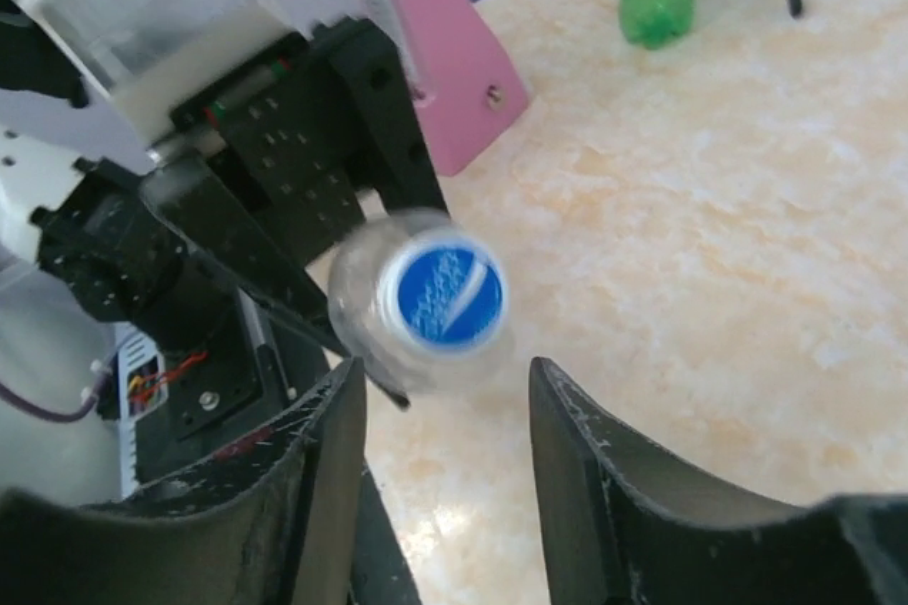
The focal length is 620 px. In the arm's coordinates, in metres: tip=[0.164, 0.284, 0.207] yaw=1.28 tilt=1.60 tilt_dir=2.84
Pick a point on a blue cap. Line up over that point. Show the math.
Blue cap: at (441, 288)
Where the gripper would land: (449, 370)
Offset right in the image ≈ 0.006 m
Offset up in the image ≈ 0.009 m
Image right, in the arm's axes = (cos(yaw), sin(yaw)) = (cos(1.28), sin(1.28)) = (0.287, 0.958)
Image up, in the arm's axes = (-sin(yaw), cos(yaw)) = (-0.958, 0.287)
Move = offset right · image right + offset up · image up = 0.006 · (0.287, 0.958) + 0.009 · (-0.958, 0.287) = (-0.007, 0.008) m
Goal = tip + move = (0.164, 0.284) + (-0.007, 0.008) = (0.157, 0.292) m
Distance to move = √((-0.007)² + 0.008²) = 0.011 m
Already lined up (within 0.02 m)? 0.011 < 0.02, so yes
